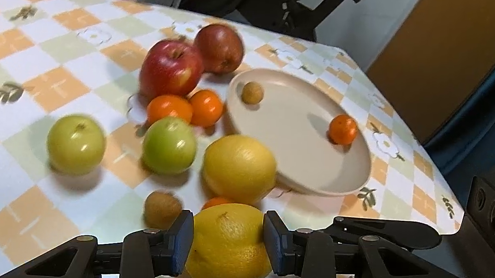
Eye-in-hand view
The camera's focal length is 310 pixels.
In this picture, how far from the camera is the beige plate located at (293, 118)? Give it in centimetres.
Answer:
~38 cm
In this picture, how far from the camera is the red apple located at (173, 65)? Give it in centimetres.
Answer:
~27 cm
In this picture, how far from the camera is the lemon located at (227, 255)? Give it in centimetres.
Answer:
~16 cm
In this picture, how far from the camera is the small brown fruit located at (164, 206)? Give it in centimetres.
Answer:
~21 cm
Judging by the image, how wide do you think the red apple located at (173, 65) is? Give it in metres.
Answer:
~0.06 m
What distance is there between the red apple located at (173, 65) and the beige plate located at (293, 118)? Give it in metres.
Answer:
~0.17 m
